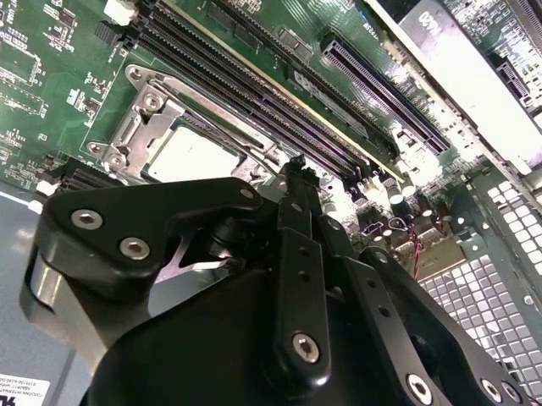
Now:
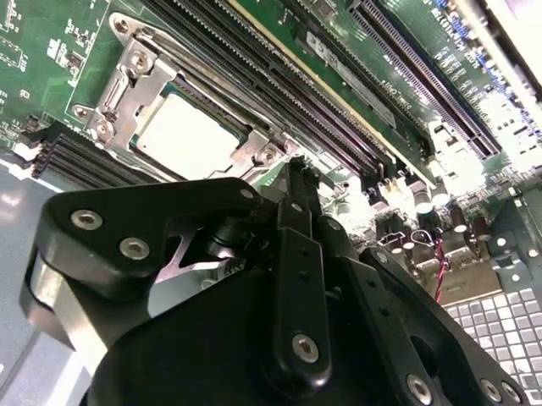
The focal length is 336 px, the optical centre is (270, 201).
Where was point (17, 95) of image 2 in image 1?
[35, 138]
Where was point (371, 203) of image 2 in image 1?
[353, 200]
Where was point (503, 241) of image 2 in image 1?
[462, 220]
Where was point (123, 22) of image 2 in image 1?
[136, 71]
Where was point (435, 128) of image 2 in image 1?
[398, 133]
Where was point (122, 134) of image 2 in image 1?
[134, 164]
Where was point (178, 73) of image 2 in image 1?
[185, 109]
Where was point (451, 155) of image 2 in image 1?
[413, 154]
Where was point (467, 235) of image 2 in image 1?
[433, 218]
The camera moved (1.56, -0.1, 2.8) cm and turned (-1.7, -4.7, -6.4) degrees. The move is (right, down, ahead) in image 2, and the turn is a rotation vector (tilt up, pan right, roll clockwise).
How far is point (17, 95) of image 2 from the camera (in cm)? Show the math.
In image 1: (35, 138)
Lens distortion: small
Corrected for the turn = (35, 138) rotated by (1.7, 4.7, 6.4) degrees = (81, 108)
Disparity in x = 81 − 17 = 64 px
Pixels from centre = 81 − 270 = -189 px
Depth = (focal length × move right − pixels from centre × move ahead) ÷ disparity = (336 × 1.56 − (-189) × 2.8) ÷ 64 = (524.16 − (-529.2)) ÷ 64 = 1053.36 ÷ 64 = 16.5 cm
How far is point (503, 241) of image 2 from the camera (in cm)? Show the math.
In image 1: (462, 220)
Lens distortion: small
Corrected for the turn = (462, 220) rotated by (1.7, 4.7, 6.4) degrees = (497, 235)
Disparity in x = 497 − 503 = -6 px, too small to triangulate
Depth by eye ≈ 18.0 cm
